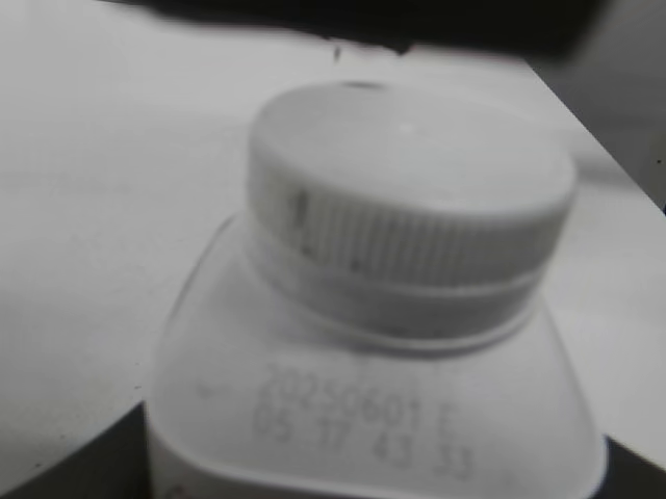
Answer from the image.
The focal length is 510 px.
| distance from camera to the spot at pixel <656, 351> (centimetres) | 22.4 |
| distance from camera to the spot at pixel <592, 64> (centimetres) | 61.7 |
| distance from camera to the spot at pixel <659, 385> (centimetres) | 20.8 |
